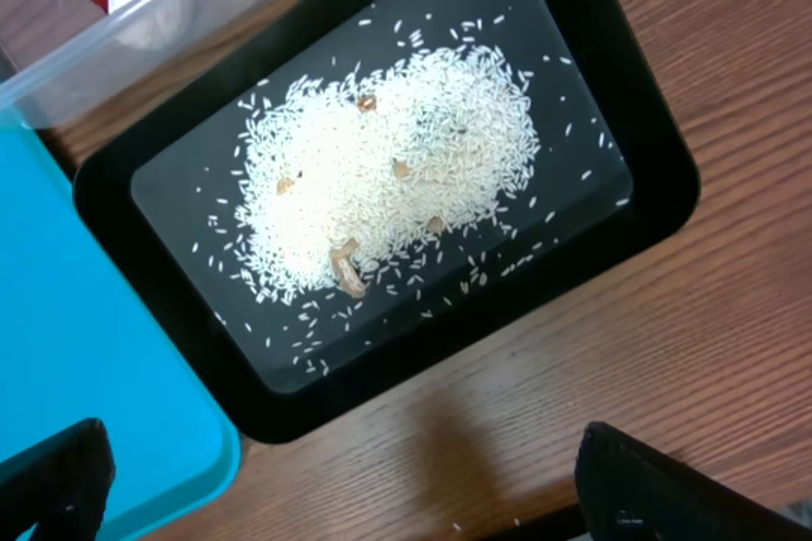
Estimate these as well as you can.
1. Is the rice at (447,125) left or right of the gripper, and by how much? Answer in centimetres.
Roughly 5.7 cm right for the rice at (447,125).
2. Should the end effector go left or right so it's aligned with the black tray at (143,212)?
left
3. how far is the rice at (447,125) off the gripper line vertically in the hand cam
Answer in centimetres.
Go 3.1 cm up.
4. What is the forward (approach-axis) distance from the jaw tips to the rice at (447,125)? Answer in centimetres.
Roughly 20.5 cm ahead of the tips.
5. If we only count the gripper's forward direction, how far is the black tray from the fingertips? Answer in centimetres.
Approx. 20.6 cm.
